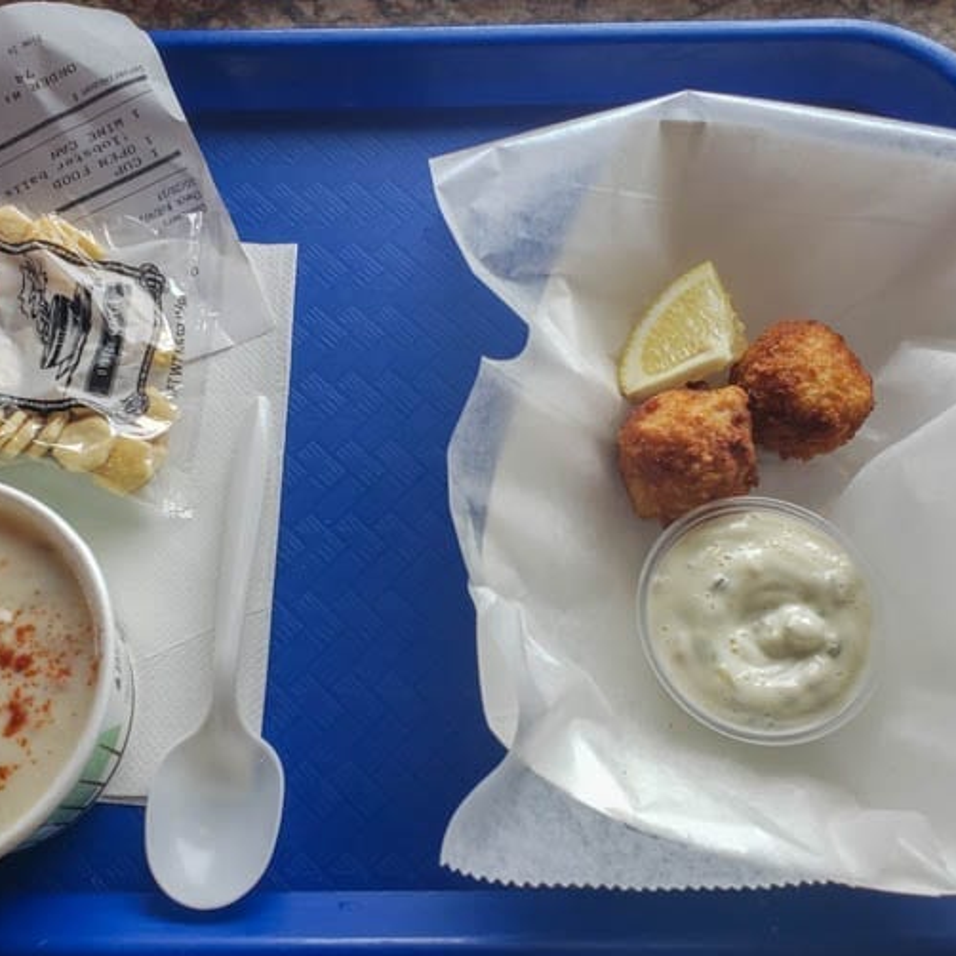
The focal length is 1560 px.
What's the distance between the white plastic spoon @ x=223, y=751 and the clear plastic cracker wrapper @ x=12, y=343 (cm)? approx. 13.7cm
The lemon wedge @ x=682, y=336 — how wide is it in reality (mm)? approx. 26mm
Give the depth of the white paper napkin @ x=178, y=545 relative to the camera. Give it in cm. approx. 43.6cm
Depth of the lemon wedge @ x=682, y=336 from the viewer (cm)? approx. 44.2cm
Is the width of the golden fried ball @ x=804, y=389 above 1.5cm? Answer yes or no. yes
